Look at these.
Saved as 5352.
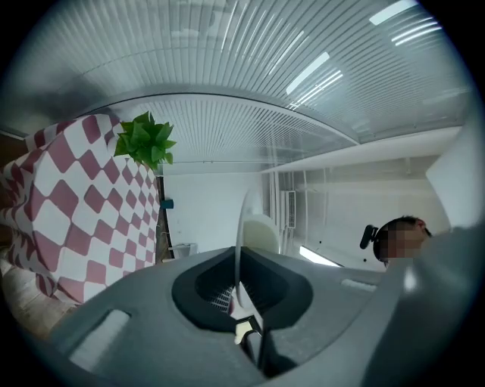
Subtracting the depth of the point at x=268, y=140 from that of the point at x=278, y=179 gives 2.09 m.
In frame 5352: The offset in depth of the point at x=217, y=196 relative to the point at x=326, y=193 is 0.63 m.
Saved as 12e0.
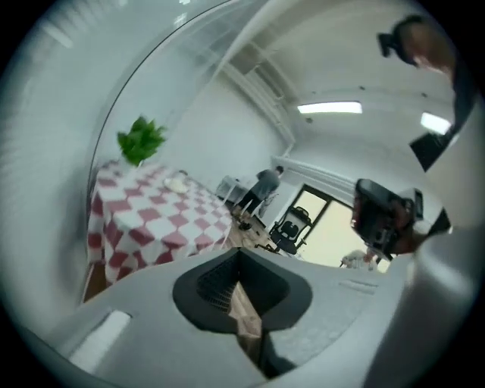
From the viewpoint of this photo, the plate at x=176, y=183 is 0.66 m away.
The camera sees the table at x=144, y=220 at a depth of 0.30 m.
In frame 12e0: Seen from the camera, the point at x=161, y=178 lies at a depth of 0.62 m.
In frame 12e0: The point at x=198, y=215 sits 0.53 m from the camera.
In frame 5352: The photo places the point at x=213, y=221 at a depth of 2.70 m.
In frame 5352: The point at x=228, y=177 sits 2.69 m from the camera.
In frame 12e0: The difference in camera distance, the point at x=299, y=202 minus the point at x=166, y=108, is 2.25 m.
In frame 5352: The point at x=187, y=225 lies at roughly 2.51 m from the camera.
